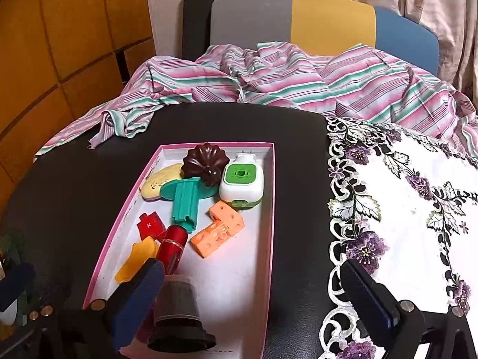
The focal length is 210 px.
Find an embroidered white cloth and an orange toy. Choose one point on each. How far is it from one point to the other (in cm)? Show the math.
Embroidered white cloth: pixel (403, 218), depth ≈ 24.7 cm
Orange toy: pixel (227, 223), depth ≈ 22.7 cm
Gap across the image ≈ 24.5 cm
Depth gap = 24.7 − 22.7 = 2.0 cm
Total distance = √(gap across the image² + depth gap²) = √(24.5² + 2.0²) = 24.6 cm
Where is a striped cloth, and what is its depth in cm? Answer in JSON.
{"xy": [365, 83], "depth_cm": 55.4}
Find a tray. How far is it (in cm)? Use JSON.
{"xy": [231, 282], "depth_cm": 20.6}
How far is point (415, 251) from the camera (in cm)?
21.3
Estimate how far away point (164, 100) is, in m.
0.48
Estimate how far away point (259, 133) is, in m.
0.38
